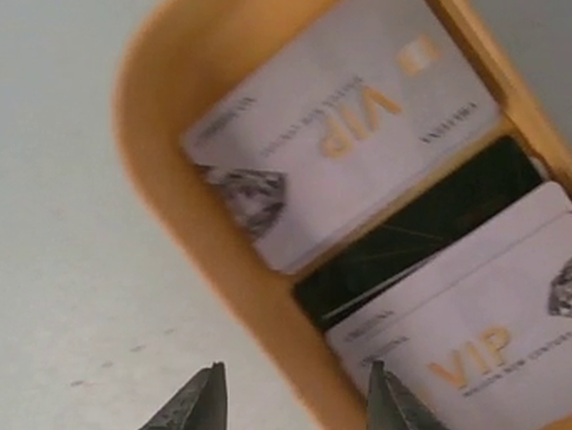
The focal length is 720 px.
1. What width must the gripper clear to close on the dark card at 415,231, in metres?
0.017 m
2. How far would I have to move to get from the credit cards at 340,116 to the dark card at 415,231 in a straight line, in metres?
0.043 m
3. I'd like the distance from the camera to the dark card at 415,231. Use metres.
0.226 m
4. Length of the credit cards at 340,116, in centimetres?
8.3 cm
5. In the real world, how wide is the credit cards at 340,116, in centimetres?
5.7 cm
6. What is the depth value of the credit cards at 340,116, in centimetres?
21.9 cm
